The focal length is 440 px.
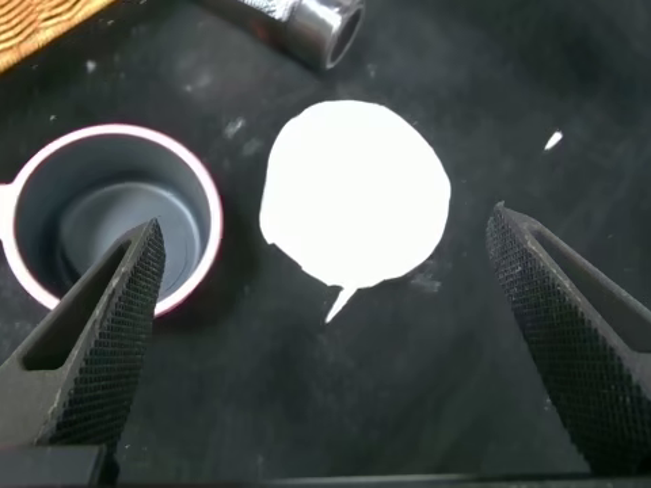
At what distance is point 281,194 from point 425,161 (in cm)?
8.7

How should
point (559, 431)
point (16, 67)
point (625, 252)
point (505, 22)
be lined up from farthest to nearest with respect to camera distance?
point (505, 22) > point (625, 252) > point (559, 431) > point (16, 67)

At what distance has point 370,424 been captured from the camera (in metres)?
0.241

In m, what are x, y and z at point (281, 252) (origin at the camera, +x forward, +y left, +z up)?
(0.251, 0.026, -0.005)

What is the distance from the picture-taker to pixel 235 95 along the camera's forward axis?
267 millimetres

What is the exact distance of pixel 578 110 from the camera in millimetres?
352

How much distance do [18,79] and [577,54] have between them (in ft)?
1.321

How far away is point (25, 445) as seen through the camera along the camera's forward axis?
0.193ft

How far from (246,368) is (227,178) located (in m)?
0.108

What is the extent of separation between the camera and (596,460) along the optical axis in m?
0.084

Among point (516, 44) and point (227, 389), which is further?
point (516, 44)

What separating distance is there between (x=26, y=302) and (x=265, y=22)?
0.677 ft

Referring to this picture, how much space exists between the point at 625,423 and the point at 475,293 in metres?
0.211

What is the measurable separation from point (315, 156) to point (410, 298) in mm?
103

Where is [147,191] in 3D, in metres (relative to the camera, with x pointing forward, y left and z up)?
(0.235, 0.099, 0.029)

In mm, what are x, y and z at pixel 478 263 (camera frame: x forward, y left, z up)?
(289, -97, -13)

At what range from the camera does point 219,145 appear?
25.6cm

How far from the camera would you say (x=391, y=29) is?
31.6 centimetres

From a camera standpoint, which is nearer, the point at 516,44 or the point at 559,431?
the point at 559,431

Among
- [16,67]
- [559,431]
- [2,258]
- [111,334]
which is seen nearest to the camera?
[111,334]

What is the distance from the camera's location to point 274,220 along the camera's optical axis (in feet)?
0.813

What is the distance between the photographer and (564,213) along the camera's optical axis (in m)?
0.322

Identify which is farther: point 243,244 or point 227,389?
point 243,244
